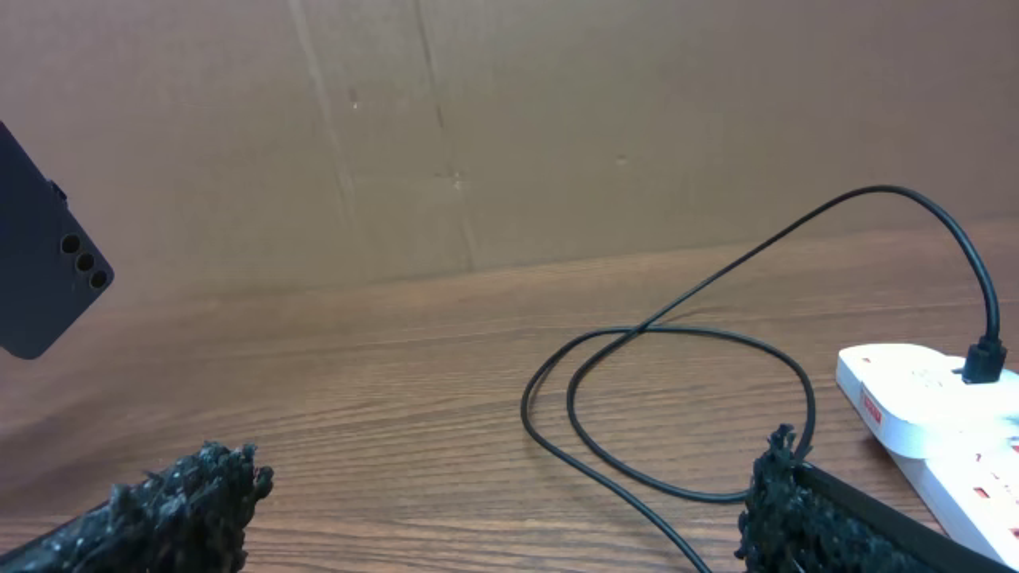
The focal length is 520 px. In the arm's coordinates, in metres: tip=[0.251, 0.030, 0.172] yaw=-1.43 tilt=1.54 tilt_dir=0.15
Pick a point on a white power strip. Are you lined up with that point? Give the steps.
White power strip: pixel (943, 420)
Going straight down, the gripper lands: below the picture
Offset right in the picture ≈ 0.194 m
Offset up in the picture ≈ 0.128 m
Picture right, in the arm's axes = (cos(yaw), sin(yaw)) = (cos(-1.43), sin(-1.43)) = (0.140, -0.990)
Picture up, in the arm's axes = (-sin(yaw), cos(yaw)) = (0.990, 0.140)
Move = offset right · picture right + offset up · picture up = 0.194 · (0.140, -0.990) + 0.128 · (0.990, 0.140) = (0.154, -0.174) m
Goal = tip + move = (0.251, 0.030) + (0.154, -0.174) = (0.405, -0.144) m
Distance to move = √(0.154² + (-0.174)²) = 0.232 m
Lined up (within 0.02 m)? 0.232 ≥ 0.02, so no
